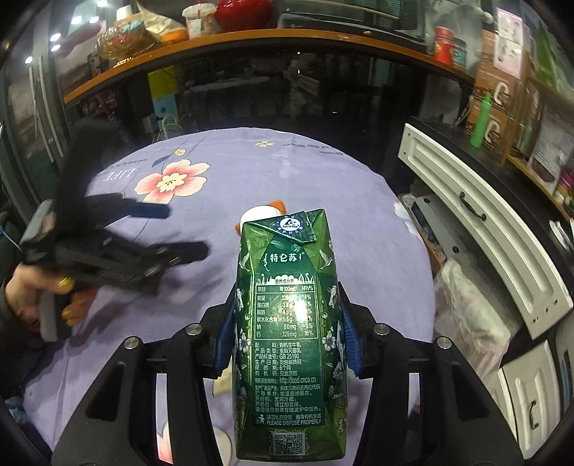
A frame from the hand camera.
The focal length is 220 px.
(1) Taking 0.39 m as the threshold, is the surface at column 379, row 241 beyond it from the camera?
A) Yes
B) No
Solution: B
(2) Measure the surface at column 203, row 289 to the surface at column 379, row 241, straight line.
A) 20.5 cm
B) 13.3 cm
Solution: A
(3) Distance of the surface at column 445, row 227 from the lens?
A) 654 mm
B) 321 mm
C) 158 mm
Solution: A
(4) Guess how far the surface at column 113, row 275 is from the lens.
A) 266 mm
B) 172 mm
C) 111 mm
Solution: C
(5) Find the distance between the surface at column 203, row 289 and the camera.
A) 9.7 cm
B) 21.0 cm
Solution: B
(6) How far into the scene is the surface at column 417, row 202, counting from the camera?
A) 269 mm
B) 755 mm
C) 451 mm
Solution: B
